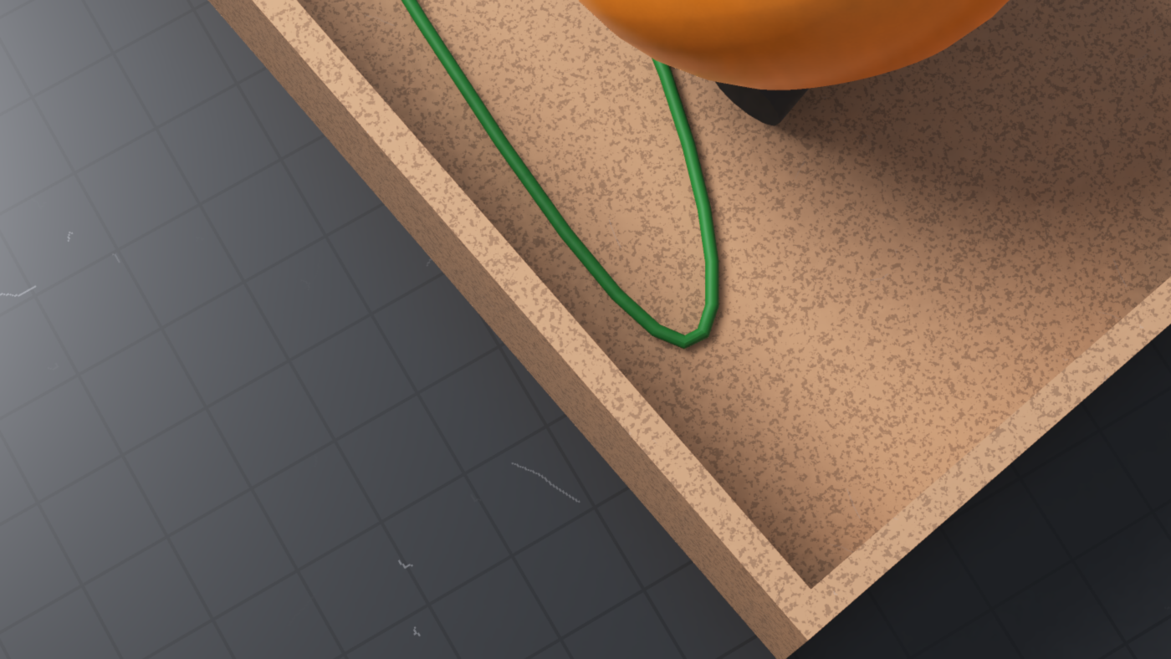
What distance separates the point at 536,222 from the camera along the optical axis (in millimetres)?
608

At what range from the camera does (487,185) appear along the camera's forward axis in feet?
2.00

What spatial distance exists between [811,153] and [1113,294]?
0.09m

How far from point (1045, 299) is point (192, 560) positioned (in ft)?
0.80

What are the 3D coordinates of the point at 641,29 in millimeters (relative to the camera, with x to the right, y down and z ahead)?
(13, -71, 517)

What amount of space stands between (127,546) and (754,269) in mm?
187

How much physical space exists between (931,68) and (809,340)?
8.7 centimetres

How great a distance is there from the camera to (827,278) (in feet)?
1.98

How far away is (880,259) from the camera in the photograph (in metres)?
0.60

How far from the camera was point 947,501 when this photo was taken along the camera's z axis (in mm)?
518

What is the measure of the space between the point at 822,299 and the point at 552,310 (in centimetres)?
10.5

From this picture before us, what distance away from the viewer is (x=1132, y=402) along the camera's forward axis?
599mm

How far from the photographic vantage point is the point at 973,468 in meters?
0.52

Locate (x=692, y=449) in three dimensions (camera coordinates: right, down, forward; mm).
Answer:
(29, 33, 593)

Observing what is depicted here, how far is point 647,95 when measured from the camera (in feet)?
2.02

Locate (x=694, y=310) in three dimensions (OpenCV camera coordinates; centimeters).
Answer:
(3.0, -0.5, 60.2)

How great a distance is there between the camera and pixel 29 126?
61.7cm

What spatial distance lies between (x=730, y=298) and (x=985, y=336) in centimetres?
7.1
